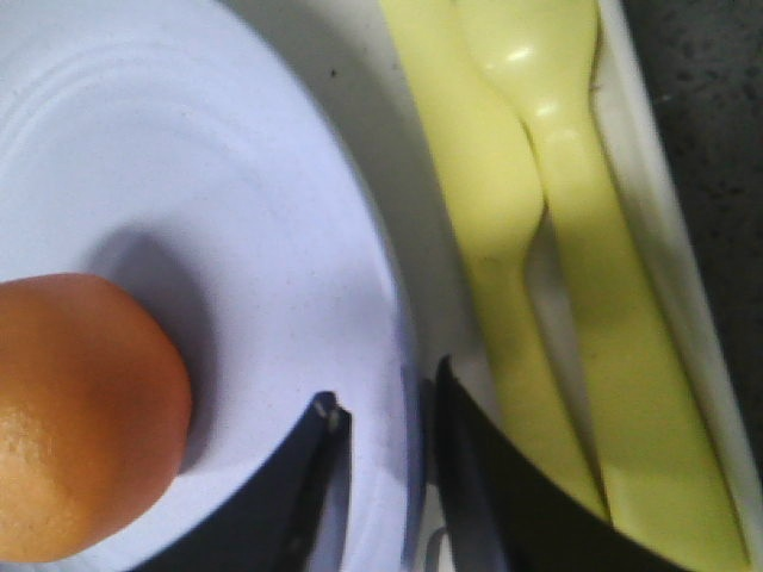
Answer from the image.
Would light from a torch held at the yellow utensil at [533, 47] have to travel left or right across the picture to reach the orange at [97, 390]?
left

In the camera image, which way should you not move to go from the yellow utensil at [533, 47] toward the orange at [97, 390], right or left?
right

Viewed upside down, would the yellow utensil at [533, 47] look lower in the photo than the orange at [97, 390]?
yes

